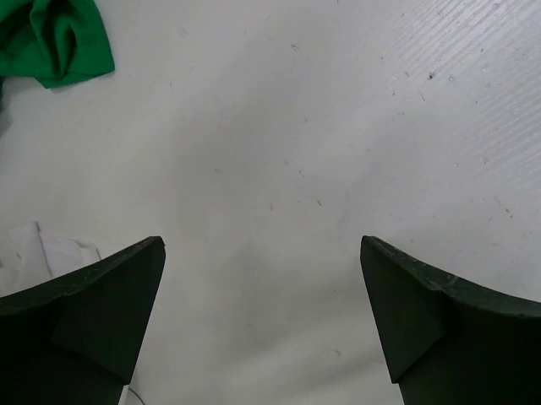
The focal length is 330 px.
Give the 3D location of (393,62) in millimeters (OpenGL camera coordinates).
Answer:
(59, 71, -161)

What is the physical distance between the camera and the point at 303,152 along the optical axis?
0.191 meters

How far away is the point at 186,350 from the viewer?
0.266m

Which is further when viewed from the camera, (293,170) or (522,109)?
(293,170)

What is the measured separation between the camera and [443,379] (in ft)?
0.257

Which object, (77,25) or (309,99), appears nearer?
(309,99)

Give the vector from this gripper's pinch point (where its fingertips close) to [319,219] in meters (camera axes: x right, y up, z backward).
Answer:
(0.033, 0.009, -0.044)

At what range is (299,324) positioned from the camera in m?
0.214

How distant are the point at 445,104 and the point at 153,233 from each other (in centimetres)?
21.5

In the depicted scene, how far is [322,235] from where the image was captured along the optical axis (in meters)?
0.195

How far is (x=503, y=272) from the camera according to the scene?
156 millimetres

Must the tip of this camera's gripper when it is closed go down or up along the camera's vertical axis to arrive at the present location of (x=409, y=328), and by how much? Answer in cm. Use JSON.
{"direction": "down", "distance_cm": 2.0}

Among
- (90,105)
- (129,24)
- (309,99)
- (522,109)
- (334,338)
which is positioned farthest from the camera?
(90,105)

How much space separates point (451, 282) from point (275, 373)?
0.580 ft

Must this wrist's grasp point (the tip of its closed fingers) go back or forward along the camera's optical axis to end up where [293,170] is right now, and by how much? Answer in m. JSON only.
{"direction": "forward", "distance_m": 0.046}

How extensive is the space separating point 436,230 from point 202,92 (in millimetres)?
163

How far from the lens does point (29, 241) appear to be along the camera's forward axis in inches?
13.69

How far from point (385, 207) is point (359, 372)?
105 millimetres

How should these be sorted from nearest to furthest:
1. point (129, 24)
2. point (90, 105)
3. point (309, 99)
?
1. point (309, 99)
2. point (129, 24)
3. point (90, 105)

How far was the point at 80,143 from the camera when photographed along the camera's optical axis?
0.283 m

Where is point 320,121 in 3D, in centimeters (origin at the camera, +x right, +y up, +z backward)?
(2.6, 4.8, -18.3)

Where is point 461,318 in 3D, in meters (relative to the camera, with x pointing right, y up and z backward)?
(0.040, -0.024, -0.070)

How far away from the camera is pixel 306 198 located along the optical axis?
195 millimetres

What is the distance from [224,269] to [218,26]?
0.520 feet

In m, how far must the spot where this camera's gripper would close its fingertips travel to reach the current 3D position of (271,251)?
0.065

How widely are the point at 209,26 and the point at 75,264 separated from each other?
25.3 cm

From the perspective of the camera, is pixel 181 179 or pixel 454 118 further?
pixel 181 179
